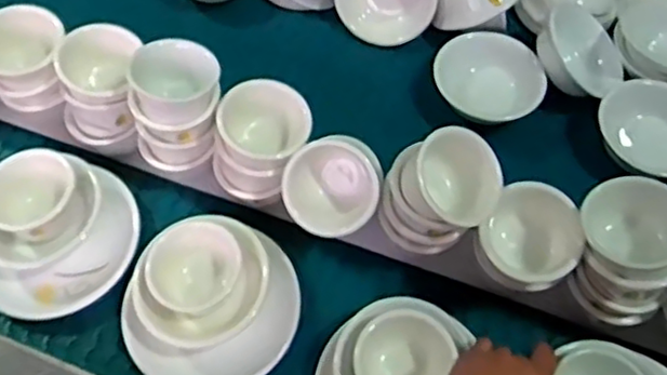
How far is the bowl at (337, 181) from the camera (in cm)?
59.4
